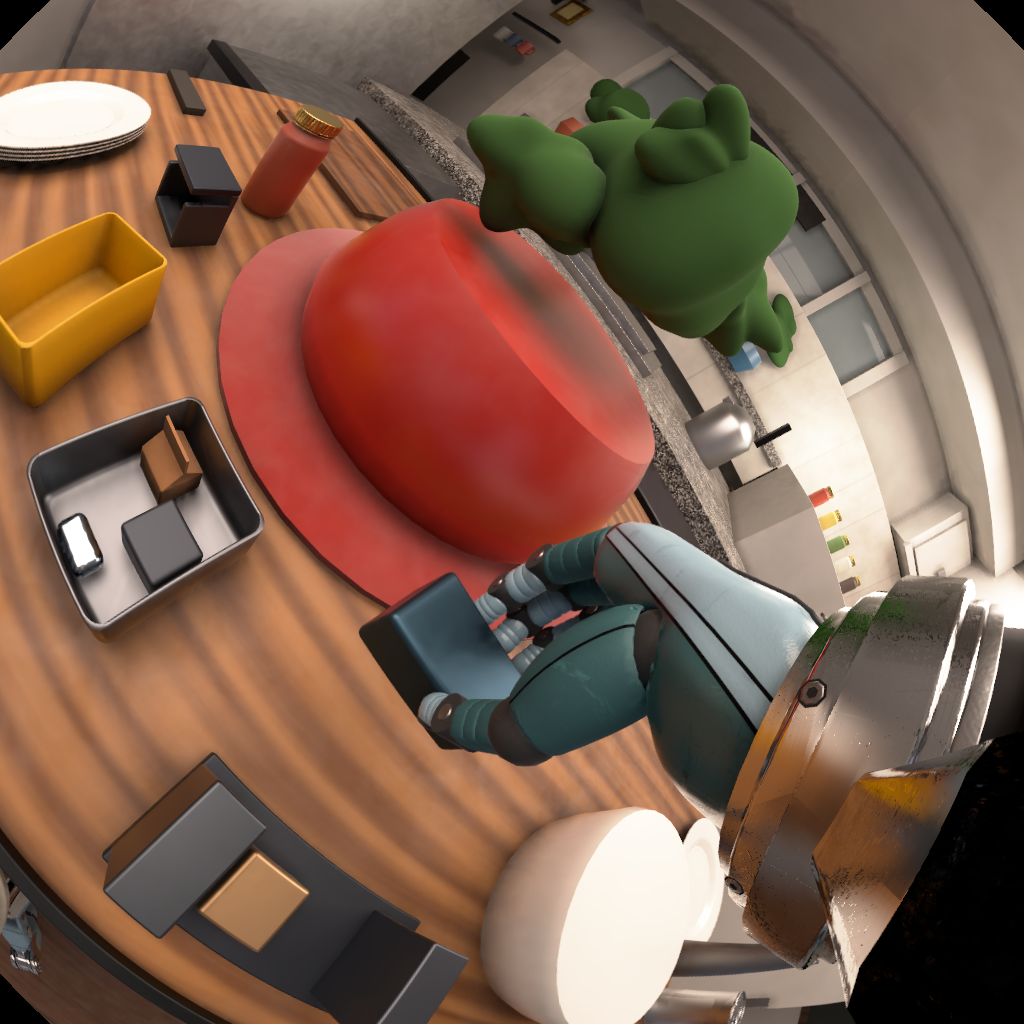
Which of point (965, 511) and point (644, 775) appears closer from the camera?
point (644, 775)

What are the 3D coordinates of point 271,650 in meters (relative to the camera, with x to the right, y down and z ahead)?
(-0.149, 0.086, 0.218)

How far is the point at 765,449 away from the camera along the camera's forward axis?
200.2cm

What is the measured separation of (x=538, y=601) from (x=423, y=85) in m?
2.796

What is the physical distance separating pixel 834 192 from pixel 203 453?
2732mm

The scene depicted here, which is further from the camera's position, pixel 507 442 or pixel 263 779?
pixel 507 442

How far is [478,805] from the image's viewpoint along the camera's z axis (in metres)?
0.271

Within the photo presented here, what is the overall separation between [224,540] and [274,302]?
0.233 metres

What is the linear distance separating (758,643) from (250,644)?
25.8 centimetres

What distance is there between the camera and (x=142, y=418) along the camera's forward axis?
0.166m

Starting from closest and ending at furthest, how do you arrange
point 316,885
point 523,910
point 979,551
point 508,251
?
point 316,885 < point 523,910 < point 508,251 < point 979,551

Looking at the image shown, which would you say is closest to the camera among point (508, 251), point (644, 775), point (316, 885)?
point (316, 885)

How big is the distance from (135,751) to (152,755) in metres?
0.010

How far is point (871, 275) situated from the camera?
1.440m

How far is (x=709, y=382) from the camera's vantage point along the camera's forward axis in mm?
2028

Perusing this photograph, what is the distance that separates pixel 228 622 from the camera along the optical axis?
8.03 inches

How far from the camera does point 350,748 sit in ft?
0.741

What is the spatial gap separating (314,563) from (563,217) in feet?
1.025

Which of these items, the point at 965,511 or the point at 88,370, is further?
the point at 965,511

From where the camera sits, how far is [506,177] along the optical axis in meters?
0.274

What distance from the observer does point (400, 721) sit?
0.861 ft

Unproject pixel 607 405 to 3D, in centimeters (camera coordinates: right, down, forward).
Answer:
(9.1, -10.2, 38.0)

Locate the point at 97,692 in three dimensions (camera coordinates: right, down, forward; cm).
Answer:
(-21.7, 9.4, 12.4)
